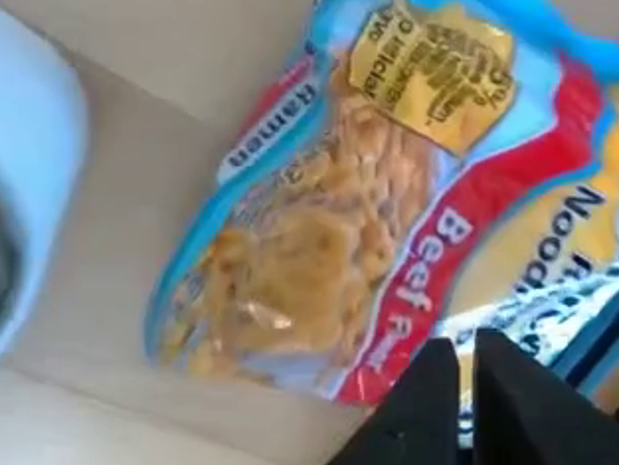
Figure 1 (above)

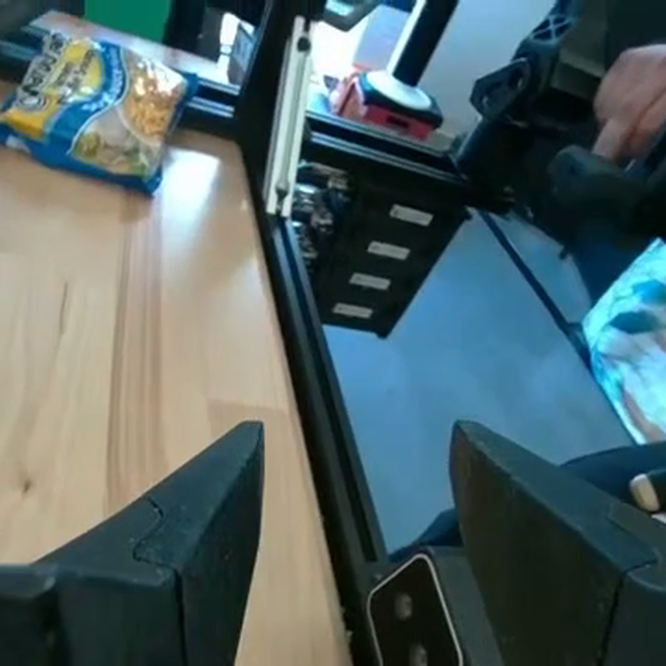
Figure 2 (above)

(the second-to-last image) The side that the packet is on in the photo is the right.
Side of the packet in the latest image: left.
